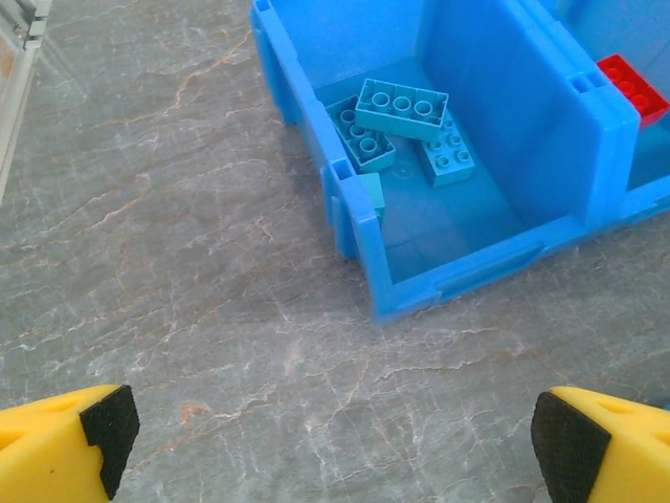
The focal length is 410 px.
### What's farther from the viewpoint: point (21, 418) or the red lego near (634, 90)? Reply in plain English.
For point (21, 418) versus the red lego near (634, 90), the deeper object is the red lego near (634, 90).

### From the camera, how far is point (289, 429)? Reply in plain English.
Seen from the camera, point (289, 429) lies at a depth of 27.0 cm.

### Which is closer to where the photo was taken from, point (355, 128) or point (73, 16)? Reply in plain English.
In the depth comparison of point (355, 128) and point (73, 16), the closer one is point (355, 128).

### which is nearer, point (249, 75) or point (515, 16)
Reply in plain English.
Between point (515, 16) and point (249, 75), the nearer to the camera turns out to be point (515, 16).

### What depth does the camera see point (555, 138) at? Reply in plain English.
The depth at point (555, 138) is 24.9 cm.

